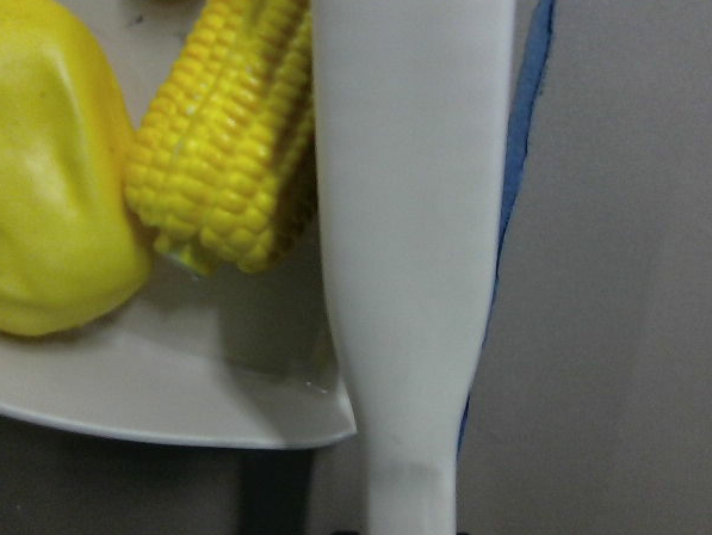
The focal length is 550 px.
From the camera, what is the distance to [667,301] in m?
0.206

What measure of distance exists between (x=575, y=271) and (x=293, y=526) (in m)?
0.141

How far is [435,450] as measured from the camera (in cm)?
12.1

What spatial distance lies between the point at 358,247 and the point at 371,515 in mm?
61

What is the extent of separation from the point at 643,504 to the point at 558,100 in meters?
0.158

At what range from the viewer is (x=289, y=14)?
0.466ft

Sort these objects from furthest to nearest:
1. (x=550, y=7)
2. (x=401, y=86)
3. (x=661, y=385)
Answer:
1. (x=661, y=385)
2. (x=550, y=7)
3. (x=401, y=86)

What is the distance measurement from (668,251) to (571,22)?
8.9 centimetres

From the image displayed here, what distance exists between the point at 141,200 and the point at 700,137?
0.191 metres

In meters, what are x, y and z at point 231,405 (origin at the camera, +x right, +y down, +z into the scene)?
(-0.040, 0.044, 0.177)

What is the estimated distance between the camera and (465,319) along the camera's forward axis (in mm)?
116

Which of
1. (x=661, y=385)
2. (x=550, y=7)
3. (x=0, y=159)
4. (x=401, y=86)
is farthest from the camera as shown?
(x=661, y=385)

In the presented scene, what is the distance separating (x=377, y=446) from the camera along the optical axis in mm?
123

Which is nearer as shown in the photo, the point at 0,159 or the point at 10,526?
the point at 0,159

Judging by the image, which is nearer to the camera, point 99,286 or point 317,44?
point 317,44

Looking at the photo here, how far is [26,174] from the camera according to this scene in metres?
0.138

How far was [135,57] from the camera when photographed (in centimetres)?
18.1

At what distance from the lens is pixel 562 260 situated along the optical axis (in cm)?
20.1

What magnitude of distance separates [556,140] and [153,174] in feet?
0.447

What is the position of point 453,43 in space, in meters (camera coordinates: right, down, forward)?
(0.019, -0.042, 0.105)

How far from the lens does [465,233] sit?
0.369ft

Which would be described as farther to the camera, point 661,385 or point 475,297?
point 661,385

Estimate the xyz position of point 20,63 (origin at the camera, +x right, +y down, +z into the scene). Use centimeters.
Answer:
(-8.2, -5.0, 13.4)
